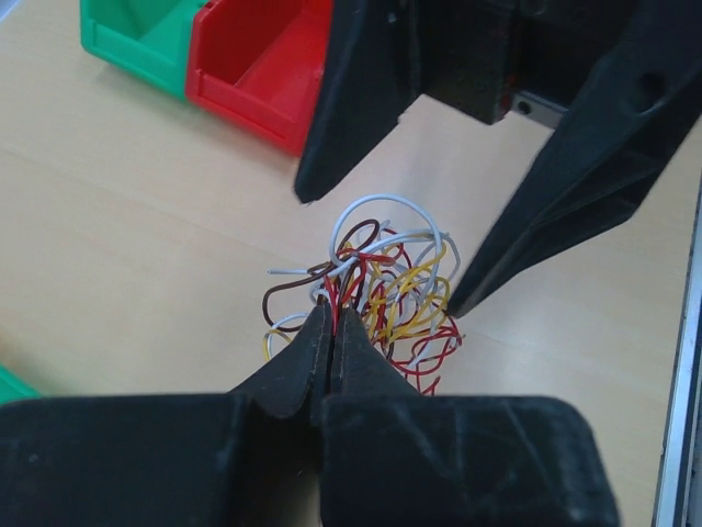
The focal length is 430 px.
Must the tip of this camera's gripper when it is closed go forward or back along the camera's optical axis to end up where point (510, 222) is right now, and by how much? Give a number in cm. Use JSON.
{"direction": "back", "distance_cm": 2.9}

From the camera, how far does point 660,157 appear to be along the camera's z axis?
0.123 m

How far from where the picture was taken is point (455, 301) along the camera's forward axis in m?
0.134

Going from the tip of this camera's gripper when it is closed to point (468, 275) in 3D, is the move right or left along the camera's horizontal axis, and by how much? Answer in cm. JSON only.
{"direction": "right", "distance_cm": 4.1}

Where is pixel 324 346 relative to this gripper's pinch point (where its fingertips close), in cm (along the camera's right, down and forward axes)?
(-0.2, 0.3, -4.4)

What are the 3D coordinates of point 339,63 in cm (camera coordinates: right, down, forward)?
(-0.5, -7.1, 14.6)

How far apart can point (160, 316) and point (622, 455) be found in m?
0.346

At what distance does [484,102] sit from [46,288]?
350 millimetres

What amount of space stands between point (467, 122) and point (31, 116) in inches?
16.11

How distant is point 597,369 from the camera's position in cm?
31.1

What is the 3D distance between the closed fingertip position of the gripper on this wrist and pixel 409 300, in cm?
3.7

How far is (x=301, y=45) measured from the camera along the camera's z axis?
42.6cm

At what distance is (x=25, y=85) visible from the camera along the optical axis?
0.414 m

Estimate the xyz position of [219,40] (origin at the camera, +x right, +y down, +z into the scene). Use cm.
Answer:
(-11.3, -19.4, 35.9)

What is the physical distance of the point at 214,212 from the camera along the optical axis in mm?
361

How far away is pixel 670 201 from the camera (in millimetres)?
361

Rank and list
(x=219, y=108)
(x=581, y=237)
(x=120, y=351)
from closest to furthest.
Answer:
(x=581, y=237)
(x=120, y=351)
(x=219, y=108)

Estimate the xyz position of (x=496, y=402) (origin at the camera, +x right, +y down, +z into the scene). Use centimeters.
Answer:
(1.1, 1.0, 3.4)

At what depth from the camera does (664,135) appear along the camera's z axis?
11.5 cm

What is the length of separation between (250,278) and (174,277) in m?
0.061

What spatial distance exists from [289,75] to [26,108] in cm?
25.1

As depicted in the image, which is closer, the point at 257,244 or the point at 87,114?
the point at 257,244

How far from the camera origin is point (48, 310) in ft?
1.086

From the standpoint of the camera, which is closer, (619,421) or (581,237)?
(581,237)

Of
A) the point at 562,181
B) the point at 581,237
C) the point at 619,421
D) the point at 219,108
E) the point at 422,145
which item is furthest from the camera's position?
the point at 422,145

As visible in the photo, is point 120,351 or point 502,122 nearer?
point 120,351

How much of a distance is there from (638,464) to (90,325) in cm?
40.7
